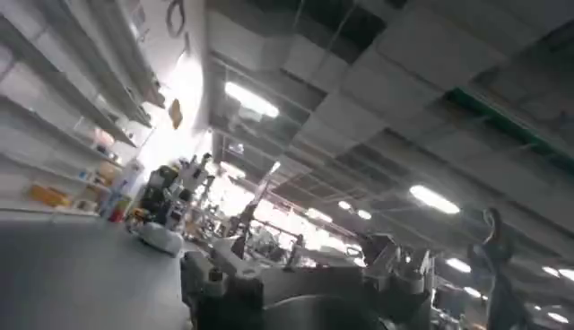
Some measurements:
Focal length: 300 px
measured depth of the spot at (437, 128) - 4.33m
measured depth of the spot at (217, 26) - 4.77m
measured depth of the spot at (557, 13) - 2.05m
